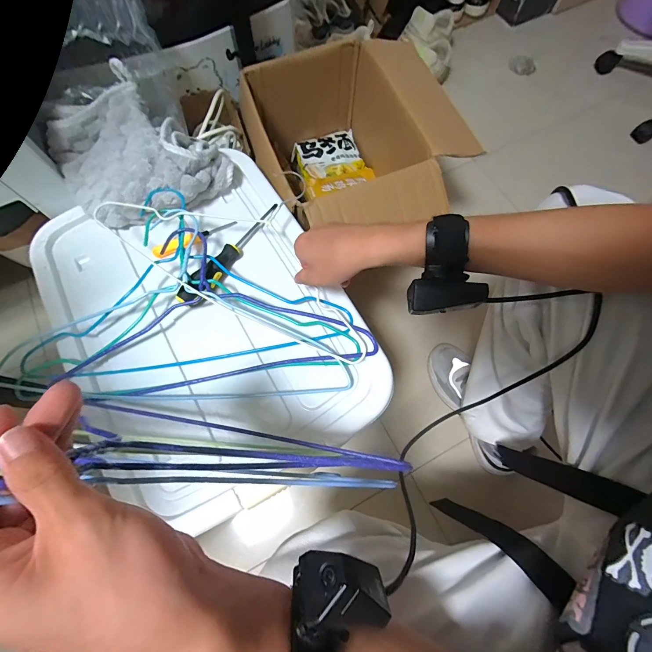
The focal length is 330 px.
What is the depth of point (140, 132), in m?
0.440
